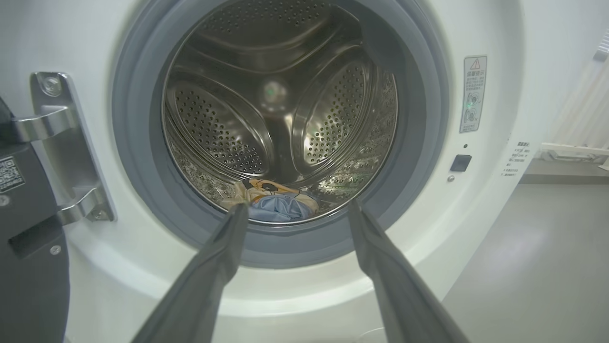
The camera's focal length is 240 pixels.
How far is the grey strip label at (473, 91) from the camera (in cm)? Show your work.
Real size ≈ 7.8 cm
Endpoints: (470, 131), (476, 56)
Size in pixels = √((476 - 470)² + (131 - 56)²) = 75 px
Depth = focal length · real size / size in pixels = 240 · 7.8 / 75 = 25.0 cm
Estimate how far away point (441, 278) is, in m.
0.368
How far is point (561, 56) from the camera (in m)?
0.210
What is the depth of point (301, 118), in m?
0.535
